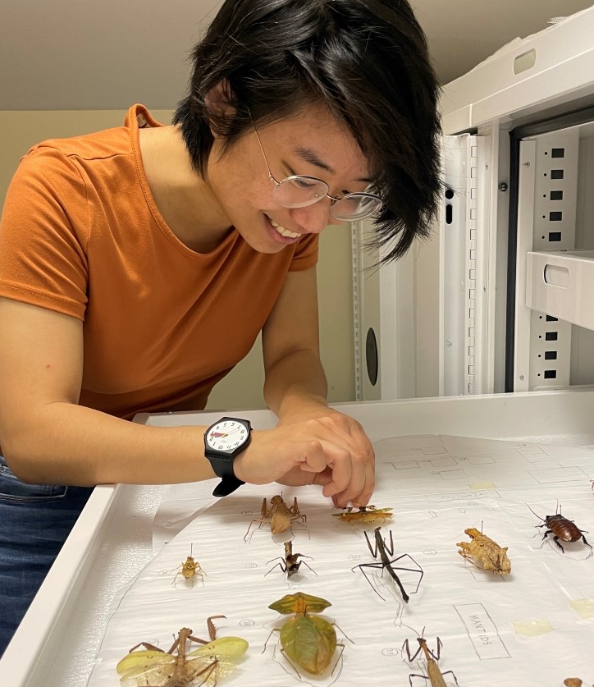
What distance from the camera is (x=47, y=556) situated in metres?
1.03

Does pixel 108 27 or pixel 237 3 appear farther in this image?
pixel 108 27

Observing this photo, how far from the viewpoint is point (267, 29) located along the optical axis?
728 mm

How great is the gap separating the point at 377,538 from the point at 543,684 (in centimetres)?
22

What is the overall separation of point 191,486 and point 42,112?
1.46 m

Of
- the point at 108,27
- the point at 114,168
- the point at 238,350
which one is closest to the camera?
the point at 114,168

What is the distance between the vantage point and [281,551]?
707 millimetres

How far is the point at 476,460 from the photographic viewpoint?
91 centimetres

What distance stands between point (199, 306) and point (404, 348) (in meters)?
0.72

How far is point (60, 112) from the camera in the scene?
194cm

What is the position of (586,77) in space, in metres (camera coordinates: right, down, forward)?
(0.34, -0.32, 0.77)

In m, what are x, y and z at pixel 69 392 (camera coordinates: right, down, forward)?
(-0.28, 0.06, 0.84)

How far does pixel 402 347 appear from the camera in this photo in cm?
164

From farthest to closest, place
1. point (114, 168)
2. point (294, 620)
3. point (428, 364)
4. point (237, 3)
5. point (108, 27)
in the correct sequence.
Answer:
1. point (108, 27)
2. point (428, 364)
3. point (114, 168)
4. point (237, 3)
5. point (294, 620)

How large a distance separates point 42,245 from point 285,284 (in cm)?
45

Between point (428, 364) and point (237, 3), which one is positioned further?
point (428, 364)

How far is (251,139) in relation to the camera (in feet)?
2.56

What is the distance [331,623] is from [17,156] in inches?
70.3

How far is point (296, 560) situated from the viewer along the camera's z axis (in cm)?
68

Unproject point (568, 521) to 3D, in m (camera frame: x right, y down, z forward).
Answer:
(0.29, 0.19, 0.71)

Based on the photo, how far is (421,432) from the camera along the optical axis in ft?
3.53

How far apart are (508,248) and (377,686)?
859 millimetres

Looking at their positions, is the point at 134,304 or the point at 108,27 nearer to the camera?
the point at 134,304
